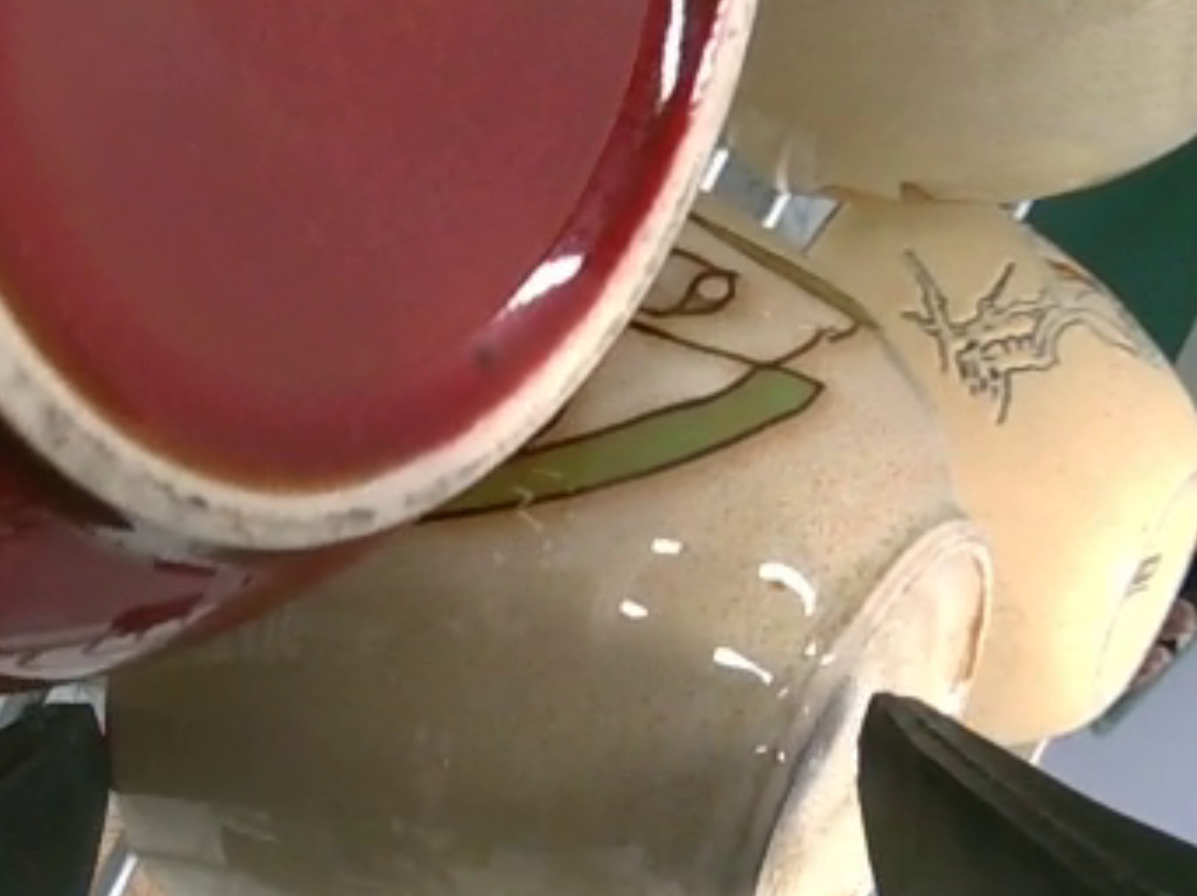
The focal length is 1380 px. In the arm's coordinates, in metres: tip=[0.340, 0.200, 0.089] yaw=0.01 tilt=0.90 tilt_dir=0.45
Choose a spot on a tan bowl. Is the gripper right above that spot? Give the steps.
Tan bowl: pixel (561, 712)
Going straight down, the gripper lands at: (478, 727)
Offset right in the picture ≈ -0.008 m (measured parallel to the ground, though from here the point appears right of the landing spot)
Offset up in the picture ≈ 0.015 m
Picture right, in the arm's axes = (cos(yaw), sin(yaw)) = (cos(0.01), sin(0.01)) = (1.000, 0.010)
Picture up, in the arm's axes = (-sin(yaw), cos(yaw)) = (-0.010, 1.000)
Move = offset right · picture right + offset up · picture up = -0.008 · (1.000, 0.010) + 0.015 · (-0.010, 1.000) = (-0.008, 0.015) m
New position = tip + move = (0.340, 0.200) + (-0.008, 0.015) = (0.332, 0.215) m
Distance to move = √((-0.008)² + 0.015²) = 0.017 m
Lined up (within 0.02 m)? 0.017 < 0.02, so yes
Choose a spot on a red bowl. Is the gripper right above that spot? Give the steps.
Red bowl: pixel (71, 117)
Going straight down, the gripper lands at: (478, 727)
Offset right in the picture ≈ -0.059 m
Offset up in the picture ≈ 0.081 m
Picture right, in the arm's axes = (cos(yaw), sin(yaw)) = (cos(0.01), sin(0.01)) = (1.000, 0.010)
Picture up, in the arm's axes = (-sin(yaw), cos(yaw)) = (-0.010, 1.000)
Move = offset right · picture right + offset up · picture up = -0.059 · (1.000, 0.010) + 0.081 · (-0.010, 1.000) = (-0.060, 0.080) m
New position = tip + move = (0.340, 0.200) + (-0.060, 0.080) = (0.280, 0.280) m
Distance to move = √((-0.060)² + 0.080²) = 0.100 m
Lined up (within 0.02 m)? 0.100 ≥ 0.02, so no
